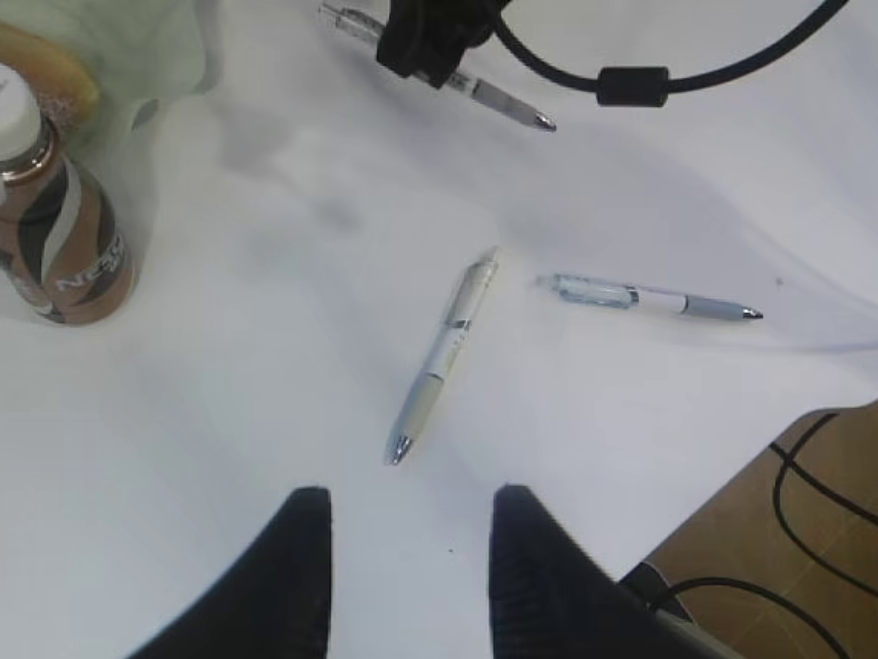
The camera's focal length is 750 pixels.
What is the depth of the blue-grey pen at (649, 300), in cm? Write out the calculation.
Physical size ≈ 14.3 cm
Edge pixels: (538, 282), (757, 318)
Size in pixels = sqrt((757 - 538)^2 + (318 - 282)^2) = 222 px
Depth = focal length * physical size / size in pixels = 750 * 14.3 / 222 = 48.3 cm
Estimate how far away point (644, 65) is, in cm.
53.6
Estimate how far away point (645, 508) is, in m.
0.437
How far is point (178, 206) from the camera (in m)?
0.439
